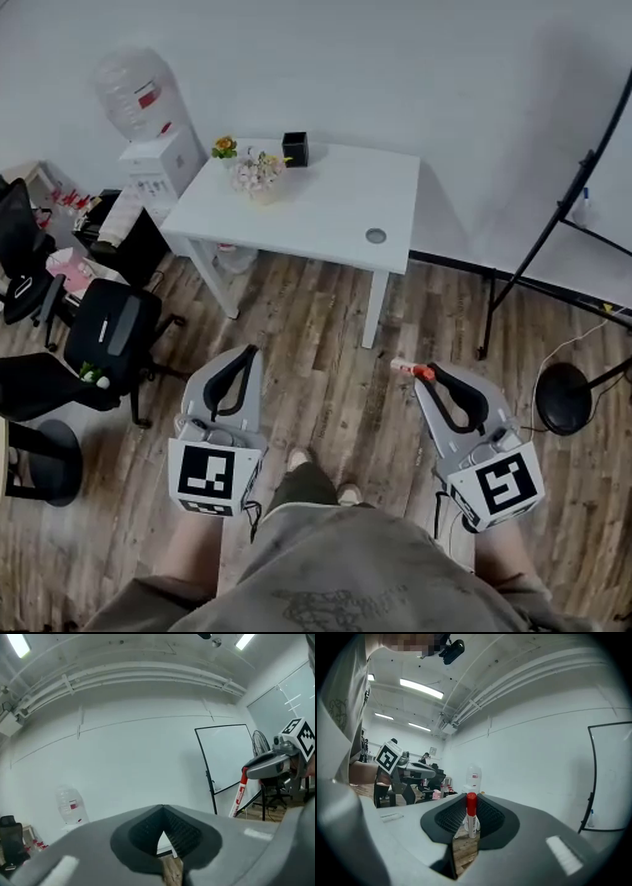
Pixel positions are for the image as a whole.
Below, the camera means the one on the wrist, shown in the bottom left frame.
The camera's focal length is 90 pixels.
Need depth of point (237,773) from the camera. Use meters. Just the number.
1.07
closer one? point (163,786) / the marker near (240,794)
marker near (240,794)
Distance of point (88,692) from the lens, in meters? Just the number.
1.34
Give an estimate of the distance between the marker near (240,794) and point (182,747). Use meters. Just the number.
1.27
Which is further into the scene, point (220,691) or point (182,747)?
point (220,691)
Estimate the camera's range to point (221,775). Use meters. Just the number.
1.04
